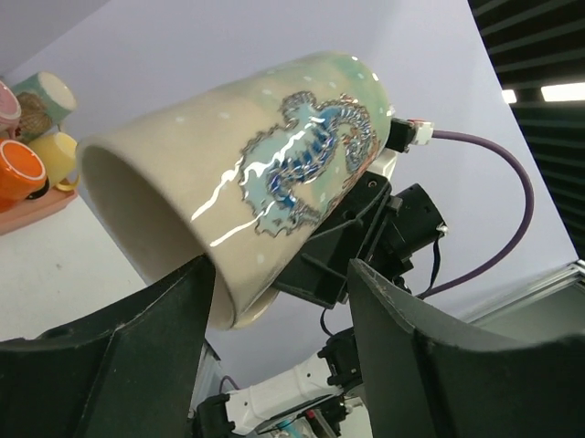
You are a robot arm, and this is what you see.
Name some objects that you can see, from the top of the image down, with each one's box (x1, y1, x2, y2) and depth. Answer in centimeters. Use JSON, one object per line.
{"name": "green and brown mug", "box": [11, 71, 77, 143], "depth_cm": 58.3}
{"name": "yellow mug", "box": [28, 131, 80, 192], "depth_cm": 59.7}
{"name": "orange tray", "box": [0, 188, 78, 235], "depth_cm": 60.1}

